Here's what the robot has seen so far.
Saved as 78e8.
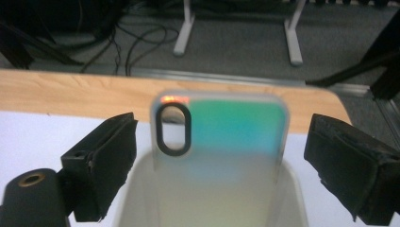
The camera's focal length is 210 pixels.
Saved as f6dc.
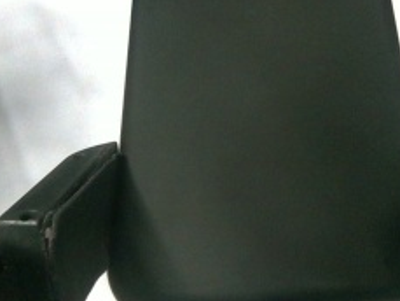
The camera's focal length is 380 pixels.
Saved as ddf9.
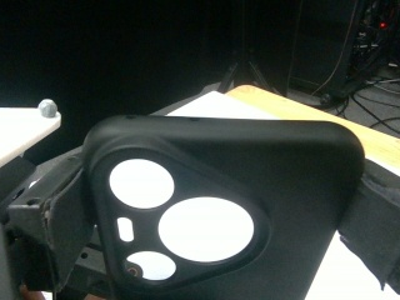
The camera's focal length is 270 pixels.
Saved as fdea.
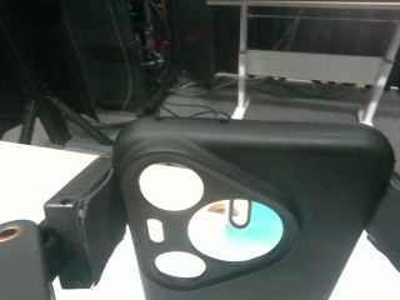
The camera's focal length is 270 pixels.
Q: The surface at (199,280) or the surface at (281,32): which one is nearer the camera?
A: surface at (199,280)
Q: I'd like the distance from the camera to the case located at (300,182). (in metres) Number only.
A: 0.073
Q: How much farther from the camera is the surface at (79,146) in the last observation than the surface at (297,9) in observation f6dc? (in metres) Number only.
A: 1.509
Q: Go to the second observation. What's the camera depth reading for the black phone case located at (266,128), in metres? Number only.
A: 0.089
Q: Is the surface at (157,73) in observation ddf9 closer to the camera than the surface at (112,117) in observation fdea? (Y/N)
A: Y
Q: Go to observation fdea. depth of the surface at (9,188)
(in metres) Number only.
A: 0.449
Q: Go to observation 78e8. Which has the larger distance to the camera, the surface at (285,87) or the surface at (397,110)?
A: surface at (397,110)
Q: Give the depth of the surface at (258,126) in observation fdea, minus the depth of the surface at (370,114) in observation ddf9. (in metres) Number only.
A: -1.471
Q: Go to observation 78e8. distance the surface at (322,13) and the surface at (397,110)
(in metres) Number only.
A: 0.987
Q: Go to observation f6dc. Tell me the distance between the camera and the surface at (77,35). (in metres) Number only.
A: 0.314
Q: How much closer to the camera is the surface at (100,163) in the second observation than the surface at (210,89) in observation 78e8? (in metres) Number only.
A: 0.228
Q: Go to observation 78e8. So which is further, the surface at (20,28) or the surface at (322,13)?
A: surface at (322,13)
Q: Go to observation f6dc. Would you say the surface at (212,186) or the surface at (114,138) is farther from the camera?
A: surface at (114,138)
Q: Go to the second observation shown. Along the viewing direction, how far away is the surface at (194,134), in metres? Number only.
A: 0.091
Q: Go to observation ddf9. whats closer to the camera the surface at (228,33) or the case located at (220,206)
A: case located at (220,206)
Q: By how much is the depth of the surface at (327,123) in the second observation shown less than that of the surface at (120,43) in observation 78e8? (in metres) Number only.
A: 1.357
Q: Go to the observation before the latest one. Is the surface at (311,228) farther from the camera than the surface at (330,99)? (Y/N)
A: N
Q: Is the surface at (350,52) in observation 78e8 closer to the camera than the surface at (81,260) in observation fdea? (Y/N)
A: N
